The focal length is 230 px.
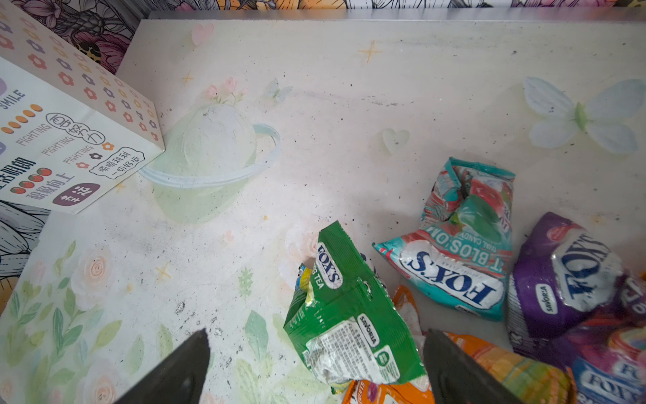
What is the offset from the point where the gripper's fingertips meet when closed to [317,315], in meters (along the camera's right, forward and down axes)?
(0.002, 0.078, 0.022)

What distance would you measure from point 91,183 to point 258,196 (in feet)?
0.948

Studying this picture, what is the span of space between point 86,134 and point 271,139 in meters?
0.244

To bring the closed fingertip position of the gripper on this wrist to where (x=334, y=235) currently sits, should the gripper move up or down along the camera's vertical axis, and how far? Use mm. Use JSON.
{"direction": "up", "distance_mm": 32}

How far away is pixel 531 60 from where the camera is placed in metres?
0.266

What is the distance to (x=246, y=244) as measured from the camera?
1.019 feet

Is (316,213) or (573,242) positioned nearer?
(573,242)

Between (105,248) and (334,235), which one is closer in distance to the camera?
(334,235)

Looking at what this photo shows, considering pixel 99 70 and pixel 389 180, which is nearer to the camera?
pixel 389 180

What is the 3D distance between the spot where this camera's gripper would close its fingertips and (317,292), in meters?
0.085

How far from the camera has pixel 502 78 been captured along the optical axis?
27.0cm

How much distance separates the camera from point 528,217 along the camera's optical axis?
0.765ft

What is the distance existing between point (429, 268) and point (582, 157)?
0.208m

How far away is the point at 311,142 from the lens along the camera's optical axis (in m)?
0.319

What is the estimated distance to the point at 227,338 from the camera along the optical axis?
0.289m

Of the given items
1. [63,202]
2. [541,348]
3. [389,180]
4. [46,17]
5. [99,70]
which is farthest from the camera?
[46,17]

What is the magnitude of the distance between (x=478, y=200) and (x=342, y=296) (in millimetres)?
136

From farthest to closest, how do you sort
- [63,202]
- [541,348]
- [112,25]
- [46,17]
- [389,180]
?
[112,25] > [46,17] > [63,202] > [389,180] > [541,348]

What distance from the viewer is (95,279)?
37.0cm

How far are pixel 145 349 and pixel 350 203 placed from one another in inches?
13.47

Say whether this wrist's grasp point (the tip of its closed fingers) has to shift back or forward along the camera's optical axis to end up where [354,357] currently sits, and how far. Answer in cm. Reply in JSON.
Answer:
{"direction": "forward", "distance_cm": 6.9}

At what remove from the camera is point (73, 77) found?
0.282 metres

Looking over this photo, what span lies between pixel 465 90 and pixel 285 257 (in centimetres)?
29.7

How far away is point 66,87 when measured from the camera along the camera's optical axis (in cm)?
26.6

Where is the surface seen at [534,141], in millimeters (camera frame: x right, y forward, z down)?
(238, 247, -75)

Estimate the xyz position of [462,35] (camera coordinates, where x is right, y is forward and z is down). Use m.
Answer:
(0.191, 0.295, -0.219)

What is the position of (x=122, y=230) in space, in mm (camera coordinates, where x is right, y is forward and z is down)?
(-325, 378, 25)
